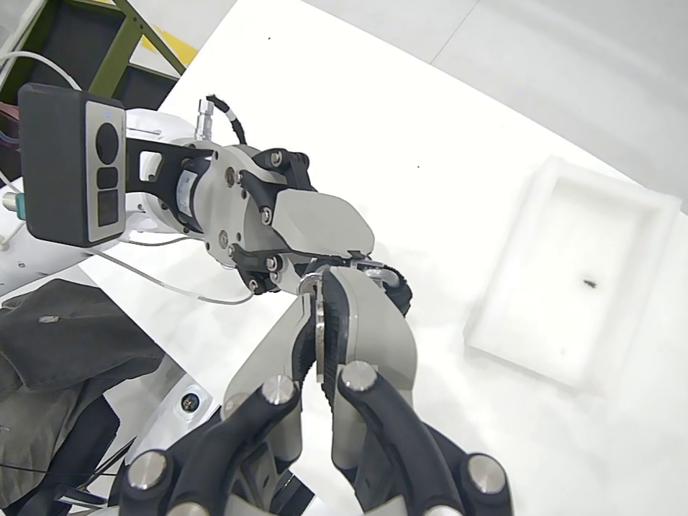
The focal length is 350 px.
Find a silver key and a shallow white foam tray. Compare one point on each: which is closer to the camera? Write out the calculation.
Silver key: pixel (319, 331), depth ≈ 11.1 cm
Shallow white foam tray: pixel (573, 287), depth ≈ 41.9 cm
Comparison: 11.1 < 41.9
Closer to the camera: silver key
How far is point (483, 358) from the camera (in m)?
0.451
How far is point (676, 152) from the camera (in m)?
0.931
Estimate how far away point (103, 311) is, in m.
0.730
